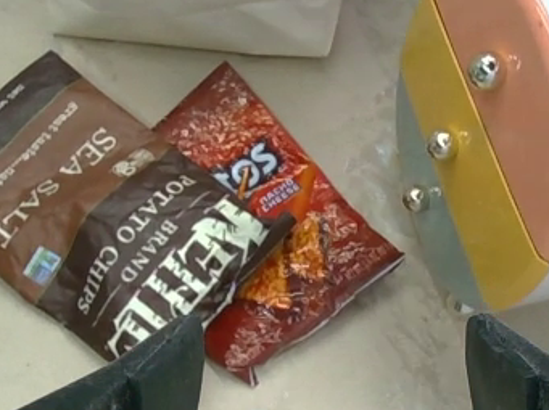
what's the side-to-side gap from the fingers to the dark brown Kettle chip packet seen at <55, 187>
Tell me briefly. Close to 8.6 in to the left.
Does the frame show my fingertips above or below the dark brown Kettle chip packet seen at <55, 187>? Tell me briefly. In the frame, the fingertips are below the dark brown Kettle chip packet seen at <55, 187>.
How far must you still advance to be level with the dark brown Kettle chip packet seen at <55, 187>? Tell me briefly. 10.5 in forward.
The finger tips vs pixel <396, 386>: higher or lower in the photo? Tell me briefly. In the photo, the finger tips appear higher than pixel <396, 386>.
